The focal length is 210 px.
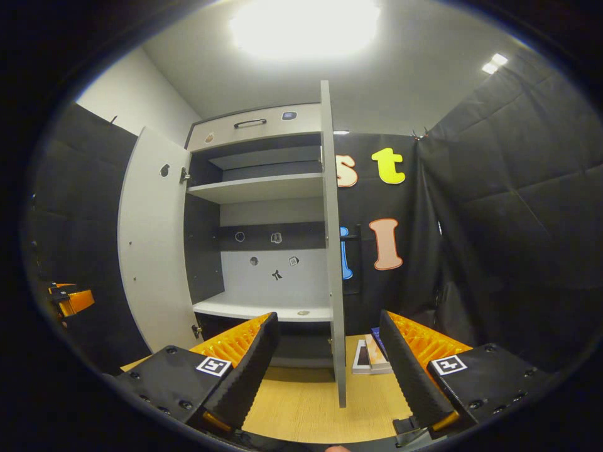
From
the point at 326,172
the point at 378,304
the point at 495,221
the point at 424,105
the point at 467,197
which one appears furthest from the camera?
the point at 424,105

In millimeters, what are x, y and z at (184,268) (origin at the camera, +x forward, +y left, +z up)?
(595, 403, -157)

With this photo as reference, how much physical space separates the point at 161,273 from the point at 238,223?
435 mm

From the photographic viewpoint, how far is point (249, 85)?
1.334 metres

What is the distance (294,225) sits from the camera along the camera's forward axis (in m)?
0.826

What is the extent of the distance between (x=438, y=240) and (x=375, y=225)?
377mm

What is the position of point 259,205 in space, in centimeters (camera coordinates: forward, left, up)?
(85.4, 18.0, 9.8)

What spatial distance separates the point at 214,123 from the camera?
2.110 ft

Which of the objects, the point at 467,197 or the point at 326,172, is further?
the point at 467,197

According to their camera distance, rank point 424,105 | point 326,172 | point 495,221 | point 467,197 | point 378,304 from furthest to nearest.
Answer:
point 424,105, point 378,304, point 467,197, point 495,221, point 326,172

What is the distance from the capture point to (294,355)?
1.874 feet

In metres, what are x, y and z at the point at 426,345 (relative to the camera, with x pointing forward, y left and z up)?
(0.079, -0.067, -0.077)

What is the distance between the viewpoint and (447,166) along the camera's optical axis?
768 mm

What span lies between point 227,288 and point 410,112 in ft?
6.236

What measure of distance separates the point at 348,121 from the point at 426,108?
767 mm

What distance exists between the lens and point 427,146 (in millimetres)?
935

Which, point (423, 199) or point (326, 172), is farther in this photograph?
point (423, 199)

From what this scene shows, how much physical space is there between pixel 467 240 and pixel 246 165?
1064 mm

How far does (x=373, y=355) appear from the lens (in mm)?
569

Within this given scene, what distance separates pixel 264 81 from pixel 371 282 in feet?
6.257

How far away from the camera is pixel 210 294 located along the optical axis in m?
0.722

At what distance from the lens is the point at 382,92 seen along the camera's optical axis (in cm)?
123.7
